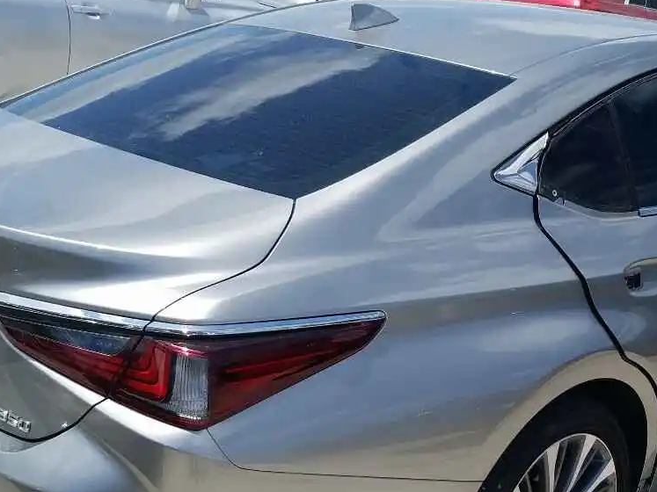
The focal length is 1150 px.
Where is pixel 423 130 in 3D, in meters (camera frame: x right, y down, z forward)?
(0.22, -0.27, 2.70)

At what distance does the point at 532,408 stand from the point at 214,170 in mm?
893

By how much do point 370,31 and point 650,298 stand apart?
3.68ft

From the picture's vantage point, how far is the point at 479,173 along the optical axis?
2.64 m

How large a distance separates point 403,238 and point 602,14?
1553mm

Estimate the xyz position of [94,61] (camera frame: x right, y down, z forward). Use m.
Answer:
(-1.52, -1.21, 7.90)

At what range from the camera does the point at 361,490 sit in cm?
226

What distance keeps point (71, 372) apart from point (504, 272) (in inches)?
38.0

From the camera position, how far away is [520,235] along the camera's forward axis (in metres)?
2.65

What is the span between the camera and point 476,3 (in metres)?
3.63

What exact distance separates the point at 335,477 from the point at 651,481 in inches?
52.2

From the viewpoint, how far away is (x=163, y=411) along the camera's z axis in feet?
6.96

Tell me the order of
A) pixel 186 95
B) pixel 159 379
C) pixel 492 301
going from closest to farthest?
pixel 159 379
pixel 492 301
pixel 186 95

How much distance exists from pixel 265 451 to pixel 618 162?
1.37m

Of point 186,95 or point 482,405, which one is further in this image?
point 186,95

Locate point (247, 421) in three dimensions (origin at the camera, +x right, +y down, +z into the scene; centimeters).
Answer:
(-15, 33, 214)

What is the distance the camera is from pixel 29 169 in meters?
2.66

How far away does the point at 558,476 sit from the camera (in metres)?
2.75

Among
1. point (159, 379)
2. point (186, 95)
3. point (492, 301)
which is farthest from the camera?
point (186, 95)

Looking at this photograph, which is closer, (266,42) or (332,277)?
(332,277)

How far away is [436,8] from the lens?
354cm

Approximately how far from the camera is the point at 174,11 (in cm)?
835
